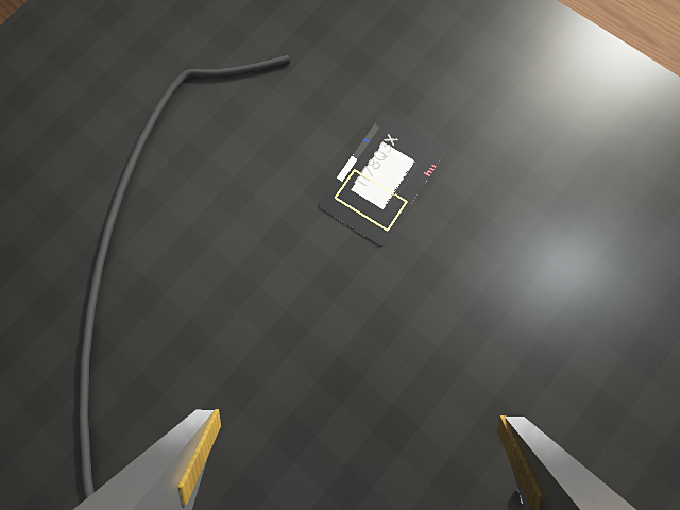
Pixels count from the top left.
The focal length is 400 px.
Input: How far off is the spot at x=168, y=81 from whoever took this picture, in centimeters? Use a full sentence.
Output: From the lens, the spot at x=168, y=81 is about 30.1 centimeters away.
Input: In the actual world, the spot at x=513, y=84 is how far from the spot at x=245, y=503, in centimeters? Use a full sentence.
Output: A straight line from the spot at x=513, y=84 to the spot at x=245, y=503 would be 33.5 centimeters long.
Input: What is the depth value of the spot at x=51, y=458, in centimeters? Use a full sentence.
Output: The spot at x=51, y=458 has a depth from the camera of 25.2 centimeters.
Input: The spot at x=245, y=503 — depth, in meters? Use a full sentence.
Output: Measured from the camera, the spot at x=245, y=503 is 0.242 meters away.
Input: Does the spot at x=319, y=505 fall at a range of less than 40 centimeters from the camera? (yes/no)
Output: yes
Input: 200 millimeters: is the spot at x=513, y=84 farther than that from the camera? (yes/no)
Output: yes
